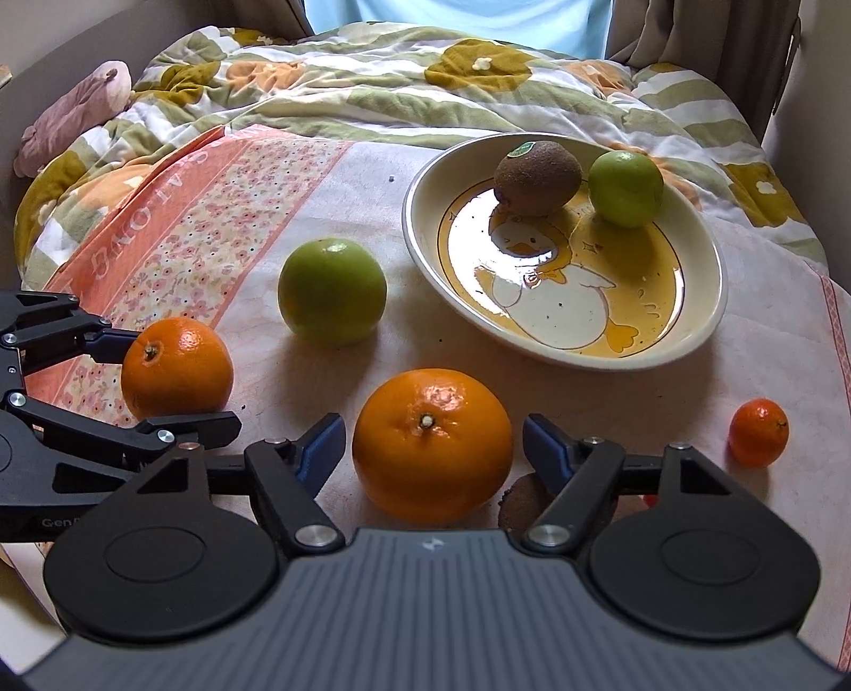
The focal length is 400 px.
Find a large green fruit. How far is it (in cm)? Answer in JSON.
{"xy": [333, 298], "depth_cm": 17.4}
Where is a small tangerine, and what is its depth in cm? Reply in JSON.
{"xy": [758, 432], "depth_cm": 14.1}
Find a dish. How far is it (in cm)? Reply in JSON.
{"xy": [420, 234], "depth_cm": 21.3}
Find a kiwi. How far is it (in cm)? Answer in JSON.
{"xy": [537, 170], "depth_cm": 21.9}
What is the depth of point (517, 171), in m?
0.223
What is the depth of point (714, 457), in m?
0.160
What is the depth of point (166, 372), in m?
0.139
